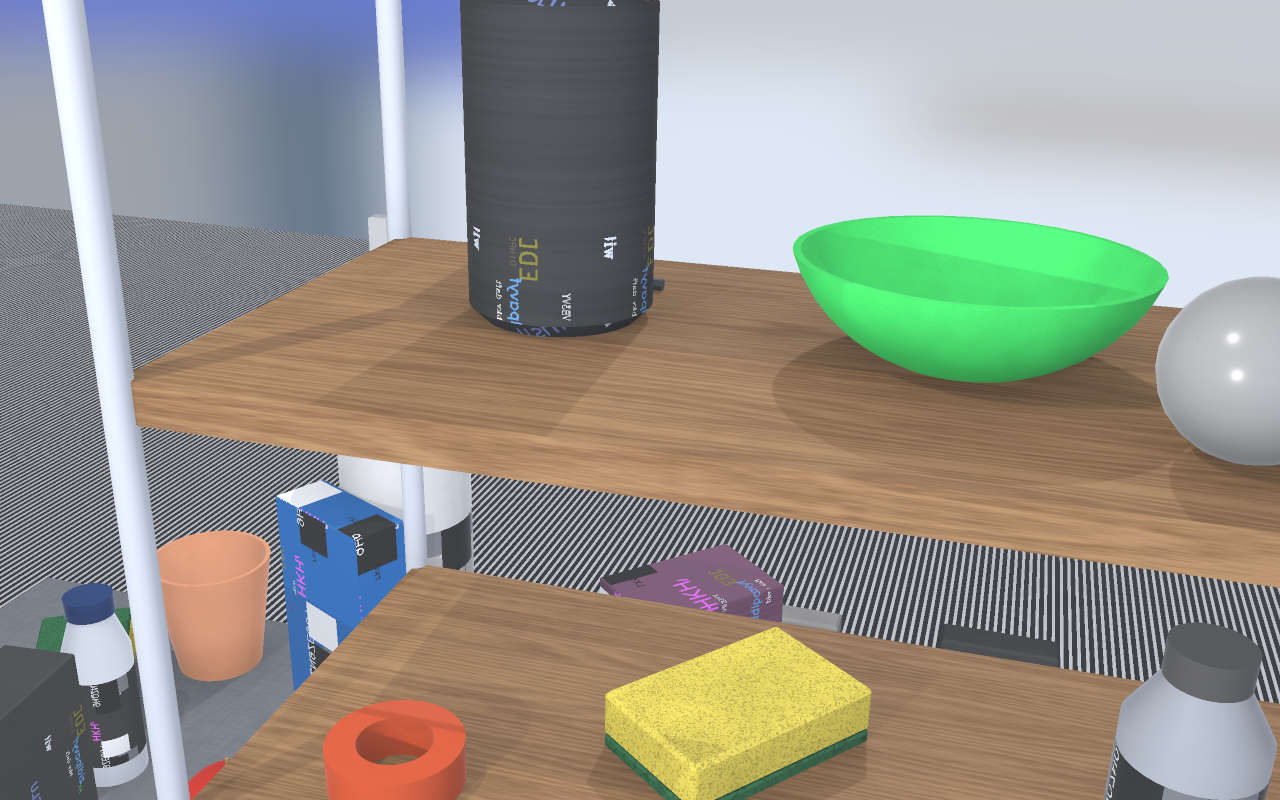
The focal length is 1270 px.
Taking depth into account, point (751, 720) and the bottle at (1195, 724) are 0.173 m apart.
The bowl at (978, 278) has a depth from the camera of 0.518 m.
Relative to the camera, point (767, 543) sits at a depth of 3.062 m.
